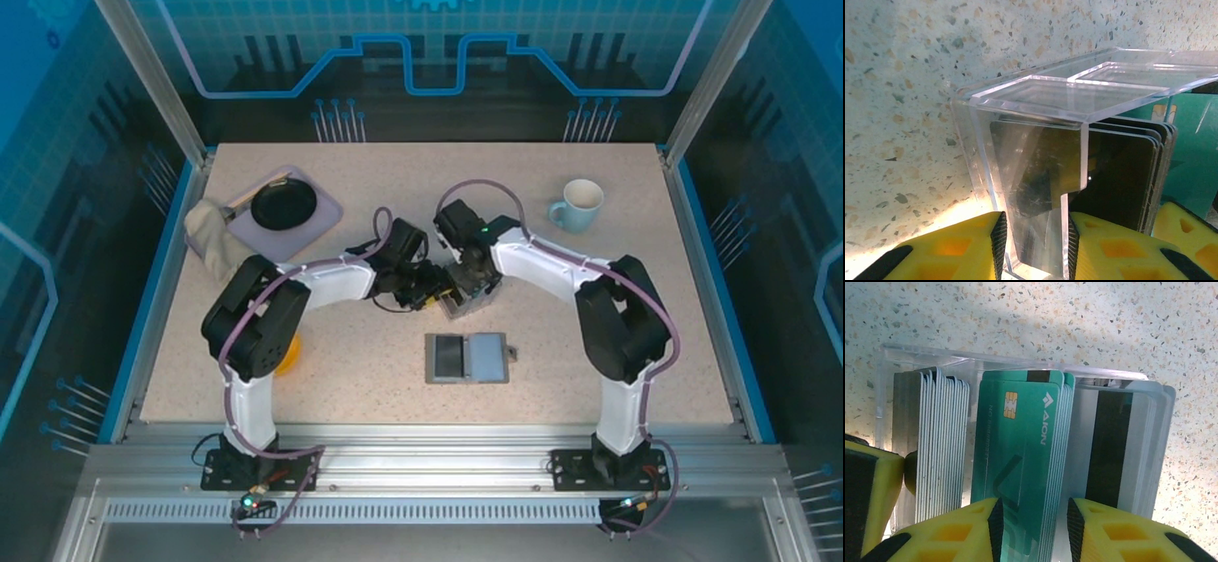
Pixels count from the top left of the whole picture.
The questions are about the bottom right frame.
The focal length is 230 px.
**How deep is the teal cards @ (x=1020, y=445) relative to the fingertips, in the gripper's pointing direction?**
1.0 cm

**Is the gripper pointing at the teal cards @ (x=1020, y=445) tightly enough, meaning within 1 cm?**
nope

